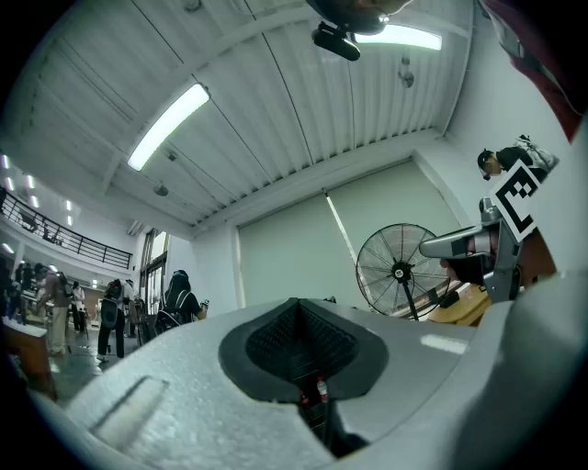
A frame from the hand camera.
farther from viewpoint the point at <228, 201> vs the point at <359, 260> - the point at <228, 201>
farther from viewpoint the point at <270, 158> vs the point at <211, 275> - the point at <211, 275>
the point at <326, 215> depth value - 207 cm
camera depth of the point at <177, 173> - 152 cm
